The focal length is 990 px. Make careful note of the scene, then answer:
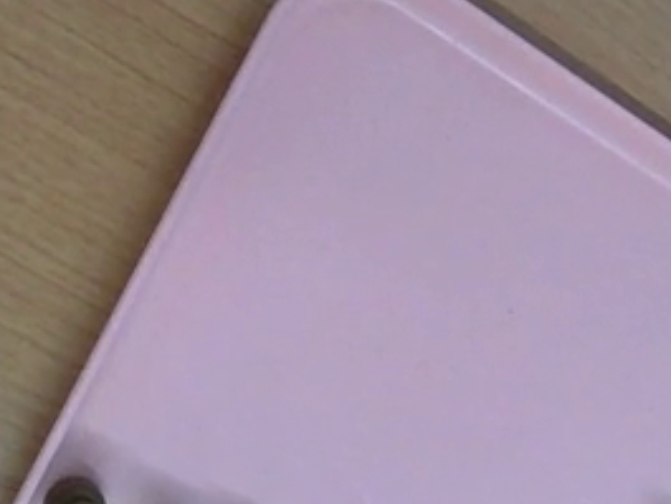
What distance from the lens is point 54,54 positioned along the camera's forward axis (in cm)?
25.6

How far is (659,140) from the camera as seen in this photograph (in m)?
0.305

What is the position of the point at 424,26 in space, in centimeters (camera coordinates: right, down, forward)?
(2.5, -6.4, 28.7)

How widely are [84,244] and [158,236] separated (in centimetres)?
2.0

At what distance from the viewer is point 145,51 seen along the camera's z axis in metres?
0.264

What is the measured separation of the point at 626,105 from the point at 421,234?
0.083 meters

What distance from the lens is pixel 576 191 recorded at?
12.05 inches

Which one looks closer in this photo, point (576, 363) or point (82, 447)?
point (82, 447)

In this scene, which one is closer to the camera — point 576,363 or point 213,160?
point 213,160

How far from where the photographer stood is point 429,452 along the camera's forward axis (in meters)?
0.292

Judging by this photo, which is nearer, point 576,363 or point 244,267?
point 244,267

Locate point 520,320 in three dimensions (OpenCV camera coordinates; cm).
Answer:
(5.6, 2.1, 30.1)

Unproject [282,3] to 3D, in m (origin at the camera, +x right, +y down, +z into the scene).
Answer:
(-0.014, -0.065, 0.264)

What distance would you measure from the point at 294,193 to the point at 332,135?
0.020 m

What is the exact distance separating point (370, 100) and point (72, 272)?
0.096 metres

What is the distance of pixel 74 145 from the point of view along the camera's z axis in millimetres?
258

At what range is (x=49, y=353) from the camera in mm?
256

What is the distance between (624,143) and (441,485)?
119 millimetres

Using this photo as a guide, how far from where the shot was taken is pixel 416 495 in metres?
0.291

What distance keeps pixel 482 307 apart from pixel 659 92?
9.3 centimetres

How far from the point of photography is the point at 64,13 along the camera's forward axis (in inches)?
10.09
